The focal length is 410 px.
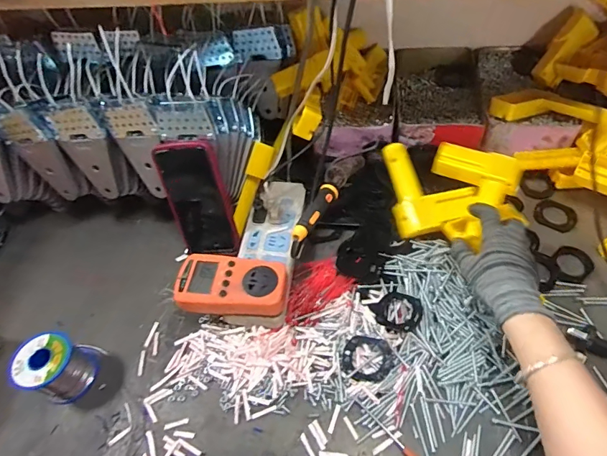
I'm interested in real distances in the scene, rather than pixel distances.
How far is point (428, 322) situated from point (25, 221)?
2.116 ft

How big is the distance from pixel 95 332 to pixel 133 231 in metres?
0.169

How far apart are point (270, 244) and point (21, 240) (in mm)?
425

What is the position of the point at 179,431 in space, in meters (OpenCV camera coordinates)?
(-0.138, 0.230, 0.472)

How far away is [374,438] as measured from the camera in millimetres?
441

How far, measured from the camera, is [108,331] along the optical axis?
56.8cm

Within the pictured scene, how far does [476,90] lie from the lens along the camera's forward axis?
0.692 m

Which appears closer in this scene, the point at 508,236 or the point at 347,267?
the point at 508,236

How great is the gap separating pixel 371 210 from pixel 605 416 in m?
0.355

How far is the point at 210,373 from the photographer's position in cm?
50.5

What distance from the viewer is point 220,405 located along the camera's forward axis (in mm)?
482

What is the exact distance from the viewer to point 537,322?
15.38 inches

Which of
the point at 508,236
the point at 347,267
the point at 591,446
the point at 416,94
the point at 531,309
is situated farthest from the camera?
the point at 416,94

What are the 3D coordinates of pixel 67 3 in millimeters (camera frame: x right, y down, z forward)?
(-241, -231, 438)

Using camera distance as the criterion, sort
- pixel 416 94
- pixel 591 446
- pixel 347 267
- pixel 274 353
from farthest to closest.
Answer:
1. pixel 416 94
2. pixel 347 267
3. pixel 274 353
4. pixel 591 446

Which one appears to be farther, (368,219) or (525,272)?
(368,219)

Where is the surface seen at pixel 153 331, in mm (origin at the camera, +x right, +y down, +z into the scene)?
(-196, 136, 553)

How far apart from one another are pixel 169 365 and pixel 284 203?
268 mm

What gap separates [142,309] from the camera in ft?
1.874

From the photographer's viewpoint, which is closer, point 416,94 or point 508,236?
point 508,236

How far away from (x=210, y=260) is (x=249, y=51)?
320 millimetres

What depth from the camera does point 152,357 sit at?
533 mm

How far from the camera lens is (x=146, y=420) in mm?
488
